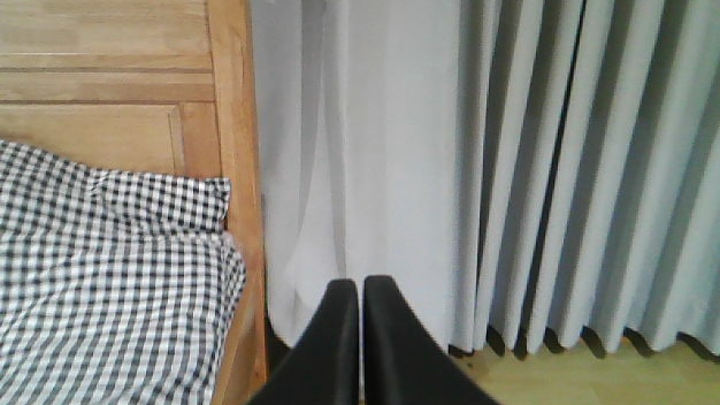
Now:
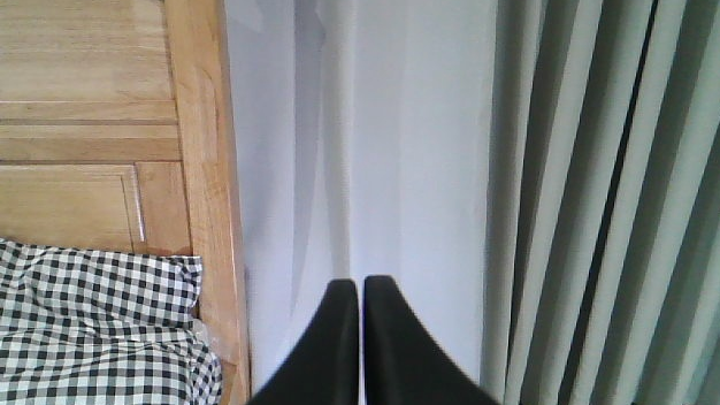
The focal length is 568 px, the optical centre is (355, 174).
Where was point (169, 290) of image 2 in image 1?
[204, 204]
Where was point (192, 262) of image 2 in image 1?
[222, 184]
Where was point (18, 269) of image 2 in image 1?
[89, 185]
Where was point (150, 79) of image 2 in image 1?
[192, 37]
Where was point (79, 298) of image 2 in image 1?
[137, 207]
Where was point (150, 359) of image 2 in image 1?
[195, 245]
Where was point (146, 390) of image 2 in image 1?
[194, 263]
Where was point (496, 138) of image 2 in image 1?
[464, 93]
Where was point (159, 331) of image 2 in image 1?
[197, 233]
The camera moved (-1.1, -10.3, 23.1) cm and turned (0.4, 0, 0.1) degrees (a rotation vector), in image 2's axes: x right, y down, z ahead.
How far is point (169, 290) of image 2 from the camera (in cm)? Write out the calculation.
In image 1: (204, 204)
Lens distortion: small
Without the rotation = (204, 204) rotated by (-0.4, 0, -0.1) degrees = (204, 208)
Disparity in y = 208 - 290 = -82 px
Pixels from centre = 208 - 174 = 34 px
Depth = (focal length * move down - pixels from centre * move ahead) / disparity = (568 * (-10.3) - 34 * 23.1) / (-82) = (-5850.4 - 785.4) / (-82) = -6635.8 / (-82) = 80.9 cm
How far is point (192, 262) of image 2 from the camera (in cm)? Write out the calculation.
In image 1: (222, 184)
Lens distortion: small
Without the rotation = (222, 184) rotated by (-0.4, 0, -0.1) degrees = (222, 188)
Disparity in y = 188 - 262 = -74 px
Pixels from centre = 188 - 174 = 14 px
Depth = (focal length * move down - pixels from centre * move ahead) / disparity = (568 * (-10.3) - 14 * 23.1) / (-74) = (-5850.4 - 323.4) / (-74) = -6173.8 / (-74) = 83.4 cm
